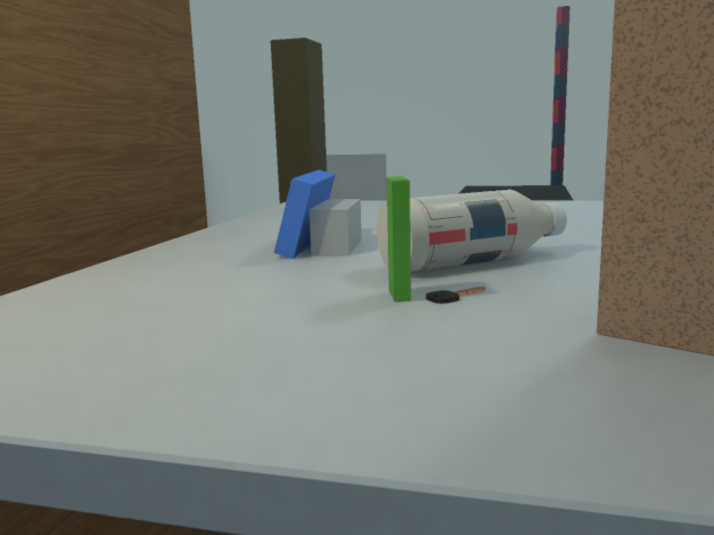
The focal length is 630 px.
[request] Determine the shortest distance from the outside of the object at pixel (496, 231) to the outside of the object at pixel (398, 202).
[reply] ~1 inch
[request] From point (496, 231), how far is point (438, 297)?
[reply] ~5 inches
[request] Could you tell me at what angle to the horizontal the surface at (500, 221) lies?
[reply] ~73°
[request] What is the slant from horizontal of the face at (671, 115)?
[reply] ~90°
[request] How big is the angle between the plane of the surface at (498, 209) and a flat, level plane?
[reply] ~53°
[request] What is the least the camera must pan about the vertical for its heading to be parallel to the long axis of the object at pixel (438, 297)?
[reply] ~60°
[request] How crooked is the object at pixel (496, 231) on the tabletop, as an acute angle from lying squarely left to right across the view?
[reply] ~25°
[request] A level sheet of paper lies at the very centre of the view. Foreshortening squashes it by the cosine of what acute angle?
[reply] ~78°
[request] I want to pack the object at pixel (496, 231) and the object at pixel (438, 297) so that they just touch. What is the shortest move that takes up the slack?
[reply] ~2 inches
